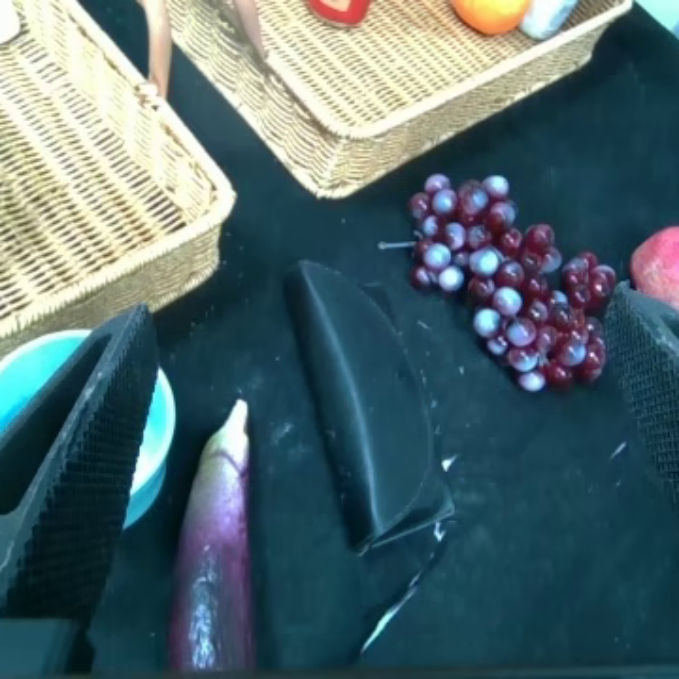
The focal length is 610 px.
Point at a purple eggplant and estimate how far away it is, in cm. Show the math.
Location: (212, 640)
Edges: (180, 537), (248, 535)
Apparent span = √((248 - 180)² + (537 - 535)²) = 68 px
Physical span ≈ 3.3 cm
Depth = focal length · physical span / apparent span = 610 · 3.3 / 68 = 29.6 cm
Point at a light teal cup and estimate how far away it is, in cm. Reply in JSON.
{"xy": [23, 370], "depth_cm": 25.7}
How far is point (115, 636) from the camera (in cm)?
29.7
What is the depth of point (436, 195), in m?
0.436
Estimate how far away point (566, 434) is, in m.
0.420
